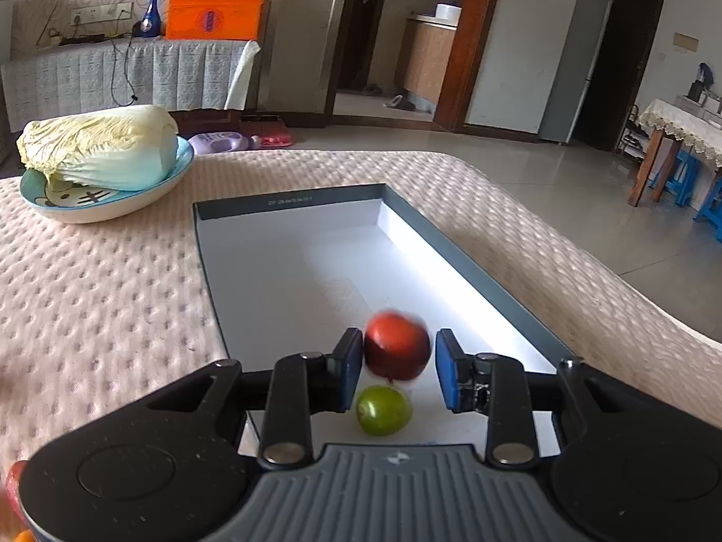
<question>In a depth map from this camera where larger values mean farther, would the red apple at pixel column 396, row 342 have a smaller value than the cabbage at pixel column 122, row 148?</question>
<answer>Yes.</answer>
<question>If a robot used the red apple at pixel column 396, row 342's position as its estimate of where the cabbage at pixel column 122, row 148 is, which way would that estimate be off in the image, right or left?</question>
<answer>Right.</answer>
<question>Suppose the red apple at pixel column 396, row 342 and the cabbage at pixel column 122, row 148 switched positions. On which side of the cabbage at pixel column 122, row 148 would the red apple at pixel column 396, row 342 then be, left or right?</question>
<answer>Left.</answer>
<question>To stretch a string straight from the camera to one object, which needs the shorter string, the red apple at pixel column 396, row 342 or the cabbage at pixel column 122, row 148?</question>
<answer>The red apple.</answer>
